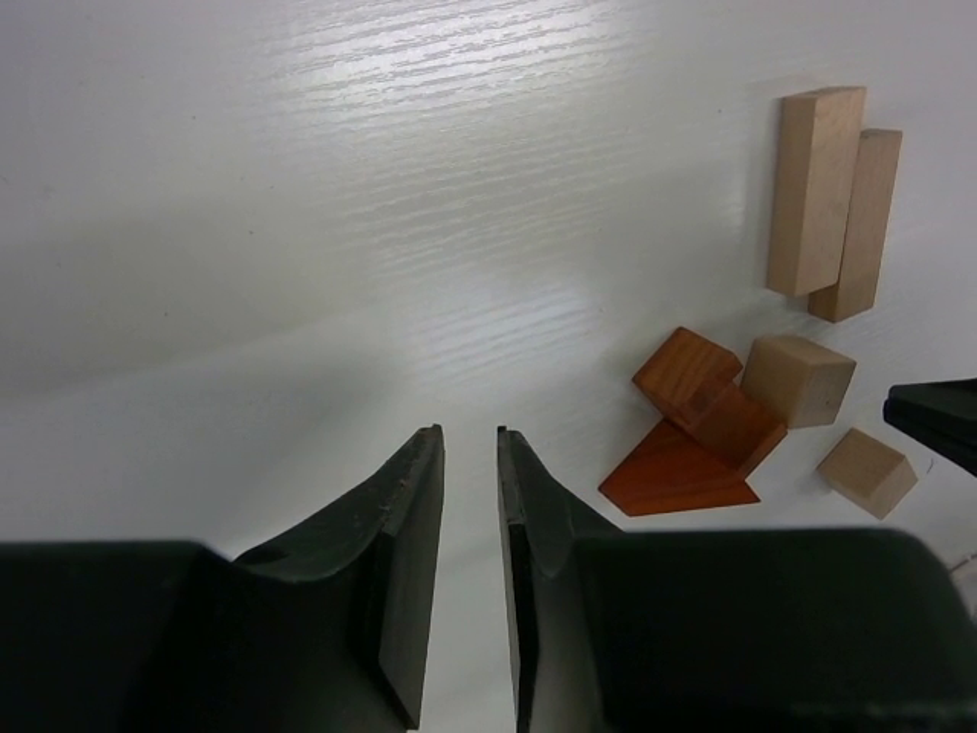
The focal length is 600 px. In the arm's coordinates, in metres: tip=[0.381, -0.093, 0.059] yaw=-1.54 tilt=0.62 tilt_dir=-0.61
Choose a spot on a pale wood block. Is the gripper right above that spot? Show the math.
Pale wood block: pixel (822, 118)
Where the gripper would land: (408, 368)
Gap right in the picture ≈ 0.150 m
Gap up in the picture ≈ 0.074 m
Picture right, in the arm's axes = (cos(yaw), sin(yaw)) = (cos(-1.54), sin(-1.54)) = (0.031, -1.000)
Picture up, in the arm's axes = (-sin(yaw), cos(yaw)) = (1.000, 0.031)
Move = gap right · picture right + gap up · picture up = 0.150 · (0.031, -1.000) + 0.074 · (1.000, 0.031) = (0.079, -0.148) m
New position = tip + move = (0.381, -0.093) + (0.079, -0.148) = (0.460, -0.241) m
Distance to move = √(0.079² + (-0.148)²) = 0.168 m
Lined up (within 0.02 m)? 0.168 ≥ 0.02, so no
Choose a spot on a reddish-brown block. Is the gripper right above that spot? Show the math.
Reddish-brown block: pixel (690, 373)
Where the gripper would land: (408, 368)
Gap right in the picture ≈ 0.103 m
Gap up in the picture ≈ -0.013 m
Picture right, in the arm's axes = (cos(yaw), sin(yaw)) = (cos(-1.54), sin(-1.54)) = (0.031, -1.000)
Picture up, in the arm's axes = (-sin(yaw), cos(yaw)) = (1.000, 0.031)
Move = gap right · picture right + gap up · picture up = 0.103 · (0.031, -1.000) + (-0.013) · (1.000, 0.031) = (-0.010, -0.103) m
New position = tip + move = (0.381, -0.093) + (-0.010, -0.103) = (0.371, -0.196) m
Distance to move = √((-0.010)² + (-0.103)²) = 0.103 m
Lined up (within 0.02 m)? 0.103 ≥ 0.02, so no
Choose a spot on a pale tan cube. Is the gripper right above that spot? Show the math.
Pale tan cube: pixel (796, 377)
Where the gripper would land: (408, 368)
Gap right in the picture ≈ 0.155 m
Gap up in the picture ≈ -0.024 m
Picture right, in the arm's axes = (cos(yaw), sin(yaw)) = (cos(-1.54), sin(-1.54)) = (0.031, -1.000)
Picture up, in the arm's axes = (-sin(yaw), cos(yaw)) = (1.000, 0.031)
Move = gap right · picture right + gap up · picture up = 0.155 · (0.031, -1.000) + (-0.024) · (1.000, 0.031) = (-0.019, -0.156) m
New position = tip + move = (0.381, -0.093) + (-0.019, -0.156) = (0.362, -0.249) m
Distance to move = √((-0.019)² + (-0.156)²) = 0.157 m
Lined up (within 0.02 m)? 0.157 ≥ 0.02, so no
